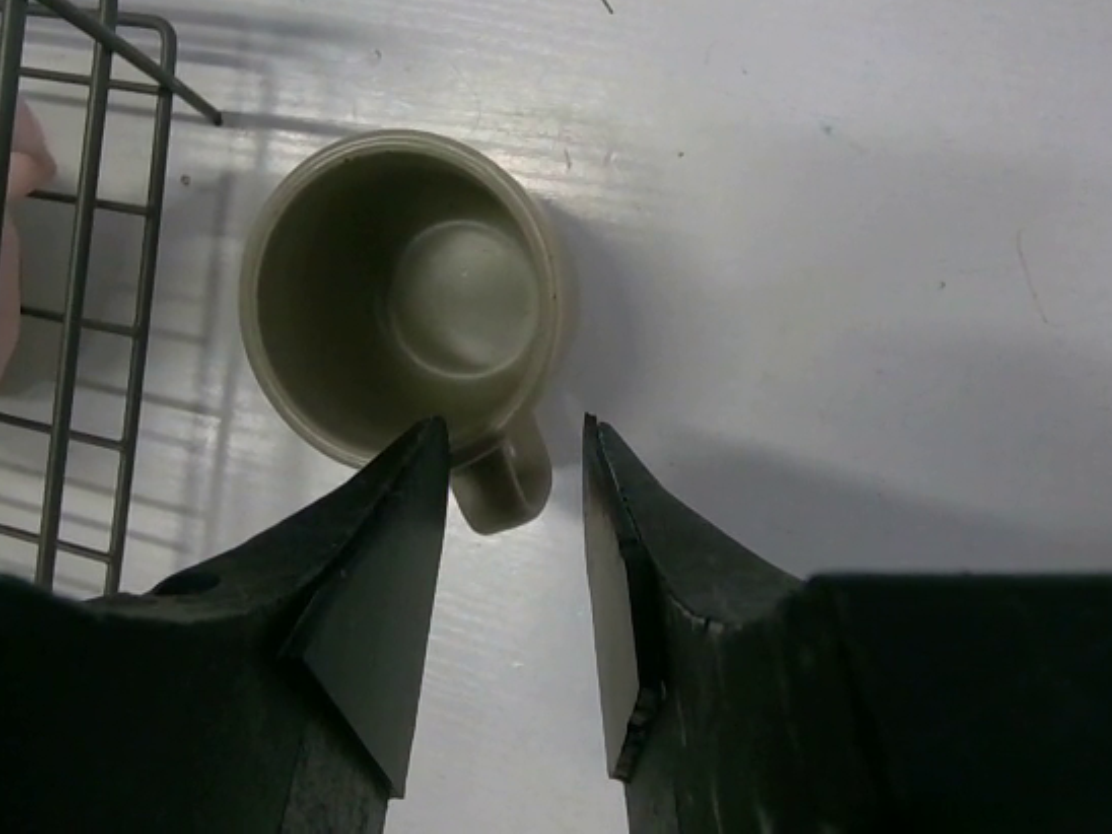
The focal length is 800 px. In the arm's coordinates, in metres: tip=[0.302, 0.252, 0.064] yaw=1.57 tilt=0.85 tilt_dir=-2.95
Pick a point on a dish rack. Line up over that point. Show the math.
Dish rack: at (17, 11)
Spot straight below the gripper: (515, 438)
Gap right in the image ≈ -0.081 m
Gap up in the image ≈ 0.076 m
Image right, in the arm's axes = (cos(yaw), sin(yaw)) = (cos(1.57), sin(1.57)) = (0.001, 1.000)
Image up, in the arm's axes = (-sin(yaw), cos(yaw)) = (-1.000, 0.001)
Move = gap right × image right + gap up × image up = -0.081 × (0.001, 1.000) + 0.076 × (-1.000, 0.001) = (-0.076, -0.081) m
Target = tip + move = (0.302, 0.252) + (-0.076, -0.081) = (0.226, 0.171) m
Distance to move = √((-0.076)² + (-0.081)²) = 0.111 m
Lined up already (within 0.02 m)? 0.111 ≥ 0.02, so no
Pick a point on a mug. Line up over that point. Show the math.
Mug: at (408, 291)
Spot straight below the gripper: (515, 438)
Gap right in the image ≈ -0.036 m
Gap up in the image ≈ 0.029 m
Image right, in the arm's axes = (cos(yaw), sin(yaw)) = (cos(1.57), sin(1.57)) = (0.001, 1.000)
Image up, in the arm's axes = (-sin(yaw), cos(yaw)) = (-1.000, 0.001)
Move = gap right × image right + gap up × image up = -0.036 × (0.001, 1.000) + 0.029 × (-1.000, 0.001) = (-0.029, -0.036) m
Target = tip + move = (0.302, 0.252) + (-0.029, -0.036) = (0.273, 0.216) m
Distance to move = √((-0.029)² + (-0.036)²) = 0.046 m
Lined up already (within 0.02 m)? 0.046 ≥ 0.02, so no
